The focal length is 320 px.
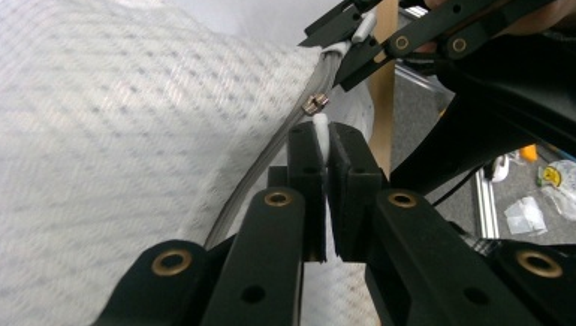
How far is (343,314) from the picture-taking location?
0.146 meters

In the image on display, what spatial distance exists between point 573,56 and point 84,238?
1.075ft

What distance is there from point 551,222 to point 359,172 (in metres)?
1.553

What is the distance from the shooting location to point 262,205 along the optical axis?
7.6 centimetres

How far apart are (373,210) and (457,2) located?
0.460 ft

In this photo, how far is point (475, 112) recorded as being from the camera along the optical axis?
11.26 inches

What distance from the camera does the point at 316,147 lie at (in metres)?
0.100

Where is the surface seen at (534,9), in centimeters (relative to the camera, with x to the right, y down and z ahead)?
(12.2, -7.6, 15.3)

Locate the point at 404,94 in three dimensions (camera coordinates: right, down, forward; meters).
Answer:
(0.462, -0.269, 1.260)

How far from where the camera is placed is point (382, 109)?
9.32 inches

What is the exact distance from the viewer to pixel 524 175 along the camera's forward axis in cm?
128.8

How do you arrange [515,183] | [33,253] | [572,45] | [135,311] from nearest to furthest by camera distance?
1. [135,311]
2. [33,253]
3. [572,45]
4. [515,183]

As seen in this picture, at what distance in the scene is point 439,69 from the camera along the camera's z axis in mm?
237

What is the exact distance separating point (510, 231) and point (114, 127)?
4.481ft

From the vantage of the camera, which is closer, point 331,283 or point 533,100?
point 331,283

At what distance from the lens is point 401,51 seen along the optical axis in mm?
173

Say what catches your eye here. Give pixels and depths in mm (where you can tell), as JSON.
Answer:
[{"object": "metal zipper slider", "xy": [316, 102], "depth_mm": 152}, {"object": "grey zipper tape", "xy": [261, 165]}]

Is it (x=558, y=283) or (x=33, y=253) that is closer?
(x=558, y=283)
